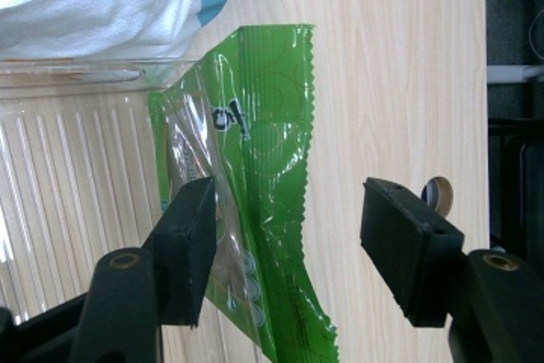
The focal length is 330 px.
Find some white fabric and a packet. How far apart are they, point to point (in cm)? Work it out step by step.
White fabric: pixel (30, 29), depth ≈ 11.5 cm
Packet: pixel (231, 117), depth ≈ 10.1 cm
Difference across the image ≈ 8.0 cm
Depth difference = 11.5 - 10.1 = 1.4 cm
Straight-line distance = √(difference across the image² + depth difference²) = √(8.0² + 1.4²) = 8.1 cm
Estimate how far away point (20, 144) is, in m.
0.19
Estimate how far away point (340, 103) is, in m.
0.28
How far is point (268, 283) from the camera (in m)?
0.11
